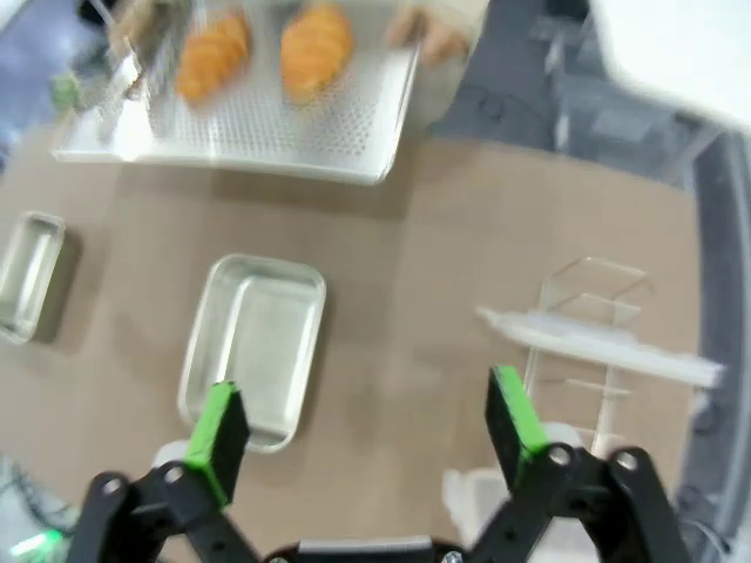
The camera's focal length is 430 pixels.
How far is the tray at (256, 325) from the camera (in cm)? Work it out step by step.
Real size ≈ 12.8 cm
Edge pixels: (190, 339), (310, 364)
Size in pixels = √((310 − 190)² + (364 − 339)²) = 123 px
Distance from the camera = focal length × real size ÷ size in pixels = 430 × 12.8 ÷ 123 = 44.7 cm
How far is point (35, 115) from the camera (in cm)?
184.6
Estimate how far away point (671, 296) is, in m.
0.411
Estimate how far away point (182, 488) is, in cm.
8.3
